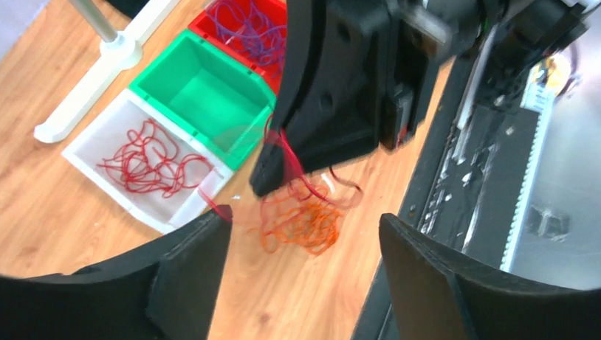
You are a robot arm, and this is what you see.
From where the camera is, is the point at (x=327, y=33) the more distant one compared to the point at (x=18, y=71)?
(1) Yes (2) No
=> (2)
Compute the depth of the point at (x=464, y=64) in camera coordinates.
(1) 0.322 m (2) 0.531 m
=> (2)
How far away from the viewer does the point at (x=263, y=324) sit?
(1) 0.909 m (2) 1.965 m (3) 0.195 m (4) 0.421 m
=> (4)
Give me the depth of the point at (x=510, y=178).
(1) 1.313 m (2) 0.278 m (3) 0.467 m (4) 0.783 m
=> (3)
